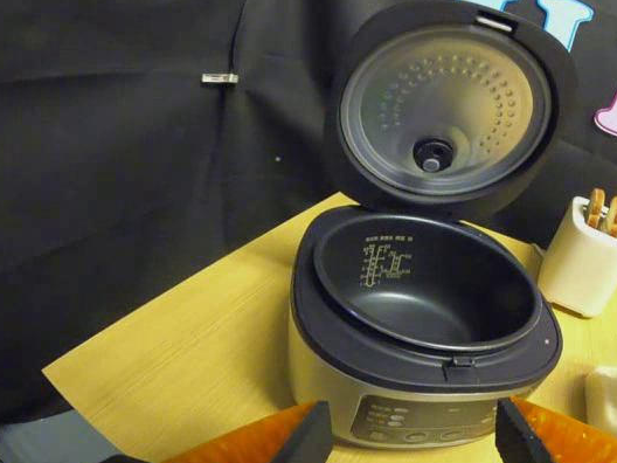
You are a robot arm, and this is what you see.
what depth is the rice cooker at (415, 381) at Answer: 0.209 meters
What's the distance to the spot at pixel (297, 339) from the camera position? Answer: 0.260 meters
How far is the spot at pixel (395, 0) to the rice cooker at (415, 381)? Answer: 0.900 meters
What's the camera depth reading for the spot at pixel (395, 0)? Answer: 0.719 meters
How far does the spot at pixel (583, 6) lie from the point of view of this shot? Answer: 0.514 meters
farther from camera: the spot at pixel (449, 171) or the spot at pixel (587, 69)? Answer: the spot at pixel (587, 69)
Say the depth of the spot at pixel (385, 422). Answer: 0.233 meters
